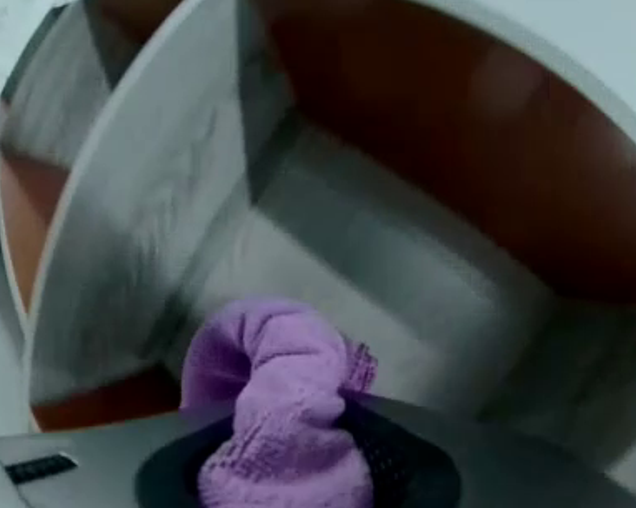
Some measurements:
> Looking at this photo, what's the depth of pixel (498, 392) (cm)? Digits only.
14.5
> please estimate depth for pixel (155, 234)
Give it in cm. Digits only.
13.6
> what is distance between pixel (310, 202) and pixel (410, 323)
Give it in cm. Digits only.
11.7
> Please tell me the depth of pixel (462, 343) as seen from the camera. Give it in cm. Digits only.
16.0
